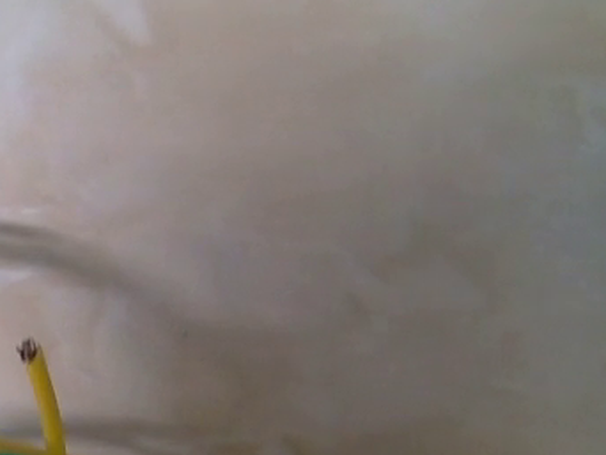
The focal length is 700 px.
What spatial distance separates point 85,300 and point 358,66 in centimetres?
6.4

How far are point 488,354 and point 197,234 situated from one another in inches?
2.06

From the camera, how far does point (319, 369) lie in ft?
0.380

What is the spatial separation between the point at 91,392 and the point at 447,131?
7.7cm

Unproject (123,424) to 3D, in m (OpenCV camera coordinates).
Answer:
(-0.033, 0.036, 0.122)

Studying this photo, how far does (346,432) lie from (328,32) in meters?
0.067

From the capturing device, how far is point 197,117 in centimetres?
12.6

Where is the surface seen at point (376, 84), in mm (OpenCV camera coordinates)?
(12, -23, 120)

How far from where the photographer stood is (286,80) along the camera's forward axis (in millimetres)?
123

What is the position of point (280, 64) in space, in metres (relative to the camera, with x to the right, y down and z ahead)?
(-0.004, -0.028, 0.124)

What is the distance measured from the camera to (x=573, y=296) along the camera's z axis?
11.0 centimetres

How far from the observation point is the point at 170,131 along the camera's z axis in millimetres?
127

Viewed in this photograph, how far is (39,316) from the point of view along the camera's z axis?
0.419ft

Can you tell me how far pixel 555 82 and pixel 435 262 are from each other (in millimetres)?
33

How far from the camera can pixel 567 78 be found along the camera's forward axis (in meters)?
0.114

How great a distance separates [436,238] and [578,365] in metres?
0.028

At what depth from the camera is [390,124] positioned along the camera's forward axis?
4.66 inches

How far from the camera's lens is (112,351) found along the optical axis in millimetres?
124
